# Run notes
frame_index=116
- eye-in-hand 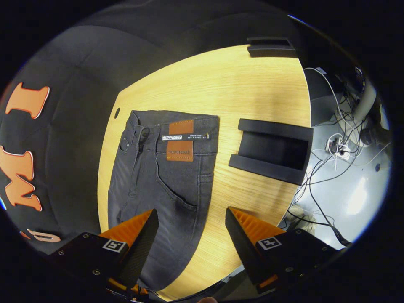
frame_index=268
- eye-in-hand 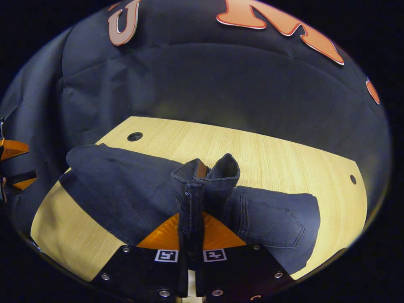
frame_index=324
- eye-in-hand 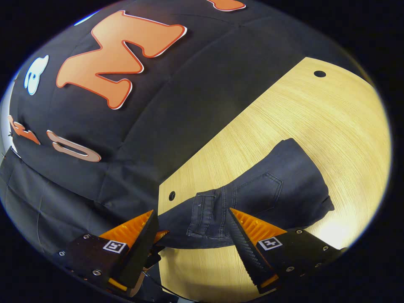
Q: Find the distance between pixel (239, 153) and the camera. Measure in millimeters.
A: 422
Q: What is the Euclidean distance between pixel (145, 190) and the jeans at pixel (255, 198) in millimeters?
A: 553
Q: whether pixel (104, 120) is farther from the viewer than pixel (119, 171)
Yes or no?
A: No
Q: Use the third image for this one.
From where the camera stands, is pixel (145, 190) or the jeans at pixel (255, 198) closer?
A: jeans at pixel (255, 198)
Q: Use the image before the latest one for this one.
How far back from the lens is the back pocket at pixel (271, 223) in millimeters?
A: 159
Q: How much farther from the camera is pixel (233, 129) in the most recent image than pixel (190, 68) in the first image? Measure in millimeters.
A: 262
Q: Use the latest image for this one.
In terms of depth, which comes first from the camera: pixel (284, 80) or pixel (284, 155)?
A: pixel (284, 155)
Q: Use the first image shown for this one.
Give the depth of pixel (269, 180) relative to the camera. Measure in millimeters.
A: 119
